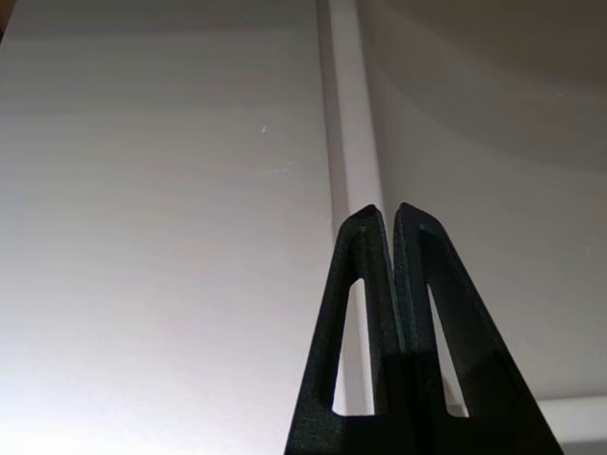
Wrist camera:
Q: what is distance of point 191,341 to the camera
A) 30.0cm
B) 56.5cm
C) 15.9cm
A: A)
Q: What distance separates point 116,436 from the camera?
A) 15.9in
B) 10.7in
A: B)
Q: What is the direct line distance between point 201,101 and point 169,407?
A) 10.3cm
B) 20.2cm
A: B)
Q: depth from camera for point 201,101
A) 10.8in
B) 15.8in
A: B)
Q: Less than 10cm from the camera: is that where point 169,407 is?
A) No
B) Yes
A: A)
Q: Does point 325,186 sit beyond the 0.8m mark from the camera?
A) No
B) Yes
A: A)
